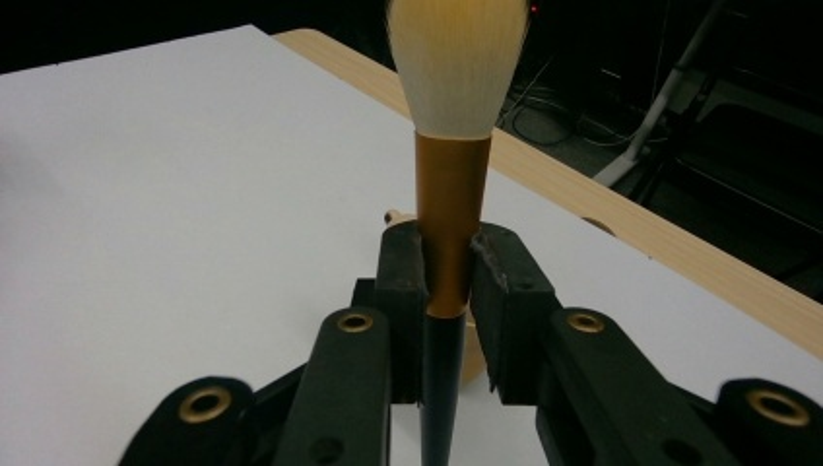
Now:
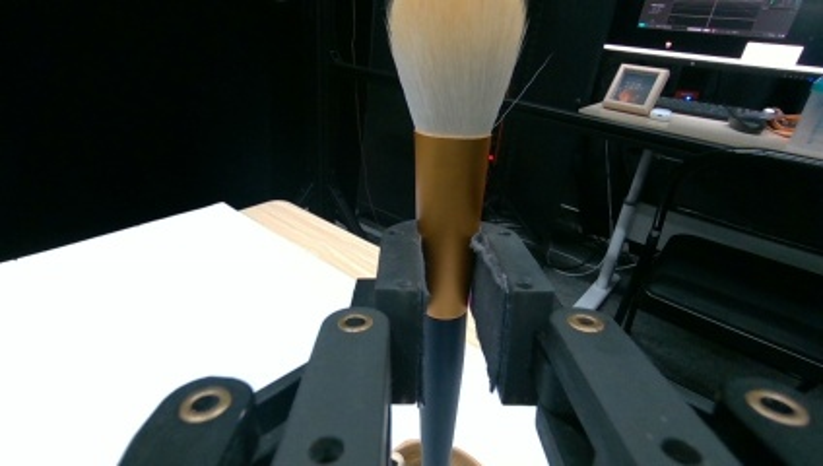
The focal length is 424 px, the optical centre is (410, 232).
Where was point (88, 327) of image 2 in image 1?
[141, 132]
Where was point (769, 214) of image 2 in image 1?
out of view
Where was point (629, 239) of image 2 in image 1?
[669, 109]
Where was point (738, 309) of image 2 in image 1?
[767, 182]
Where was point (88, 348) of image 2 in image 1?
[145, 149]
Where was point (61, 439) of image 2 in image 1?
[138, 217]
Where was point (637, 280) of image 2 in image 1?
[669, 148]
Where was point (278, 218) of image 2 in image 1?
[310, 48]
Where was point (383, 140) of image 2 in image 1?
out of view
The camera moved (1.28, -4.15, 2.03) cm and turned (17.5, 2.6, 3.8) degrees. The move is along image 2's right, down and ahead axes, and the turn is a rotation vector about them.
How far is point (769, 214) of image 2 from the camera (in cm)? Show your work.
In image 1: out of view, so can't triangulate
Depth ≈ 75.4 cm
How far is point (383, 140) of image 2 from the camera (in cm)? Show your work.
In image 1: out of view, so can't triangulate
Depth ≈ 165.7 cm
